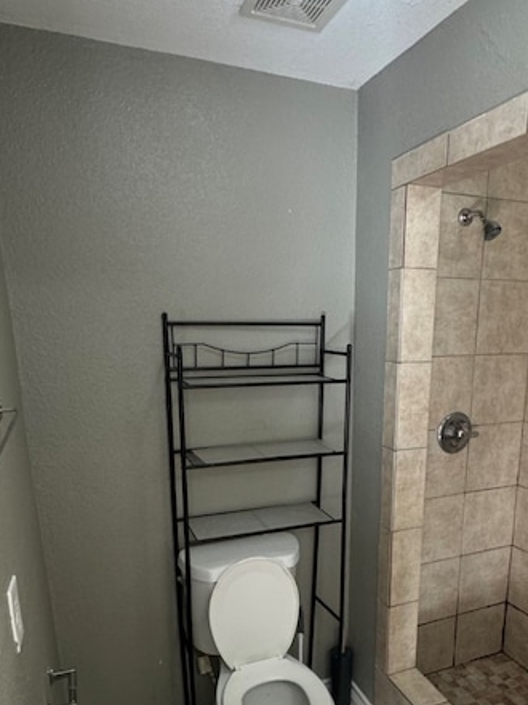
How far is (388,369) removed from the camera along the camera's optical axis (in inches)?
75.8

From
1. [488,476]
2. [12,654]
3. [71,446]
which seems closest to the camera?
[12,654]

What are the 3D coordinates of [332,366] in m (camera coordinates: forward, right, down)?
(2.16, 0.27, 0.08)

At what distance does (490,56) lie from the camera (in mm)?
1517

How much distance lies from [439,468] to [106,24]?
6.00 feet

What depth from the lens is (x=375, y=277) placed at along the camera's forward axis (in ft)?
6.64

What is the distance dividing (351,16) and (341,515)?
163 cm

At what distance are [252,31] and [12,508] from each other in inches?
57.6

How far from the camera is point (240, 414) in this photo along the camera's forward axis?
204cm

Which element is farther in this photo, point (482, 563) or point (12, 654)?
point (482, 563)

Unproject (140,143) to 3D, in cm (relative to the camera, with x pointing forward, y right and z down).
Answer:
(193, -36, -61)

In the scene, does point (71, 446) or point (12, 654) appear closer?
point (12, 654)

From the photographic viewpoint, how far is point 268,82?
2054 mm

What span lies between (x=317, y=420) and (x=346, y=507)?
38 centimetres

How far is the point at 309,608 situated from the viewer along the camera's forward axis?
2158mm

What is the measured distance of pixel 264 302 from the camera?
2.06m

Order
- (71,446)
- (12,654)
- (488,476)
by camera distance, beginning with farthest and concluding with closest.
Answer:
(488,476) > (71,446) > (12,654)

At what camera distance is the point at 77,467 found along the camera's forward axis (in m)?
1.87

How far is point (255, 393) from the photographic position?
6.73 ft

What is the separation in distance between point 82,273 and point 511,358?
167 centimetres

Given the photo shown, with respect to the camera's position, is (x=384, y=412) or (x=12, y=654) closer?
(x=12, y=654)

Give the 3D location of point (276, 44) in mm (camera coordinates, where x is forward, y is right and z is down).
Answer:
(1867, 55, -875)

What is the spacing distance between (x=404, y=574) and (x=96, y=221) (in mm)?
1578
